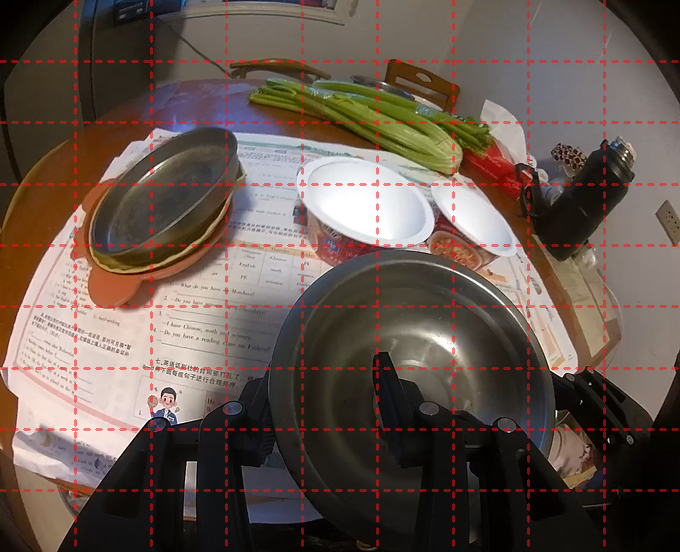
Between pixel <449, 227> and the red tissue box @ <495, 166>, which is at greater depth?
the red tissue box @ <495, 166>
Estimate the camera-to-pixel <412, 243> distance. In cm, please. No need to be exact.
17 centimetres
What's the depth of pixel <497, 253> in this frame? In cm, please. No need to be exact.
20 centimetres
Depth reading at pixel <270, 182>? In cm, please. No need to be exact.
25 centimetres
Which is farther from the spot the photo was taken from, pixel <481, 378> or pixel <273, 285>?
pixel <273, 285>
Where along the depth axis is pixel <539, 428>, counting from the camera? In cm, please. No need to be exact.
9 centimetres
